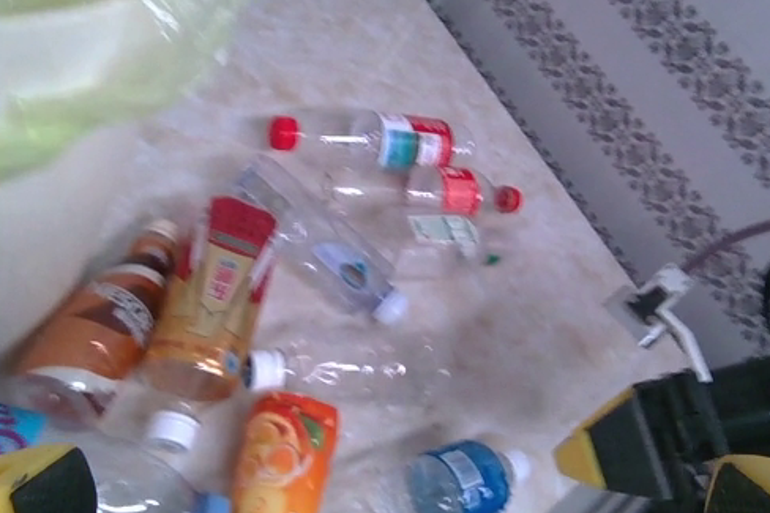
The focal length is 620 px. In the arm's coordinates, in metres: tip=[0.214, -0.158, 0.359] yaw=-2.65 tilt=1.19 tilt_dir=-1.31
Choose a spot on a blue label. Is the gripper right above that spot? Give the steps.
Blue label: pixel (474, 463)
Where the gripper would land: below the picture
Offset right in the picture ≈ 0.221 m
Offset up in the picture ≈ 0.133 m
Picture right, in the arm's axes = (cos(yaw), sin(yaw)) = (cos(-2.65), sin(-2.65)) = (-0.882, -0.472)
Picture up, in the arm's axes = (-sin(yaw), cos(yaw)) = (0.472, -0.882)
Move = offset right × picture right + offset up × picture up = 0.221 × (-0.882, -0.472) + 0.133 × (0.472, -0.882) = (-0.132, -0.222) m
New position = tip + move = (0.214, -0.158) + (-0.132, -0.222) = (0.082, -0.380) m
Distance to move = √((-0.132)² + (-0.222)²) = 0.258 m
Lined up (within 0.02 m)? 0.258 ≥ 0.02, so no
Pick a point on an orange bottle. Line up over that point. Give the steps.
Orange bottle: pixel (95, 340)
Where the gripper would land: below the picture
Offset right in the picture ≈ -0.048 m
Offset up in the picture ≈ 0.156 m
Picture right, in the arm's axes = (cos(yaw), sin(yaw)) = (cos(-2.65), sin(-2.65)) = (-0.882, -0.472)
Picture up, in the arm's axes = (-sin(yaw), cos(yaw)) = (0.472, -0.882)
Move = offset right × picture right + offset up × picture up = -0.048 × (-0.882, -0.472) + 0.156 × (0.472, -0.882) = (0.116, -0.115) m
New position = tip + move = (0.214, -0.158) + (0.116, -0.115) = (0.330, -0.273) m
Distance to move = √(0.116² + (-0.115)²) = 0.163 m
Already lined up (within 0.02 m)? 0.163 ≥ 0.02, so no
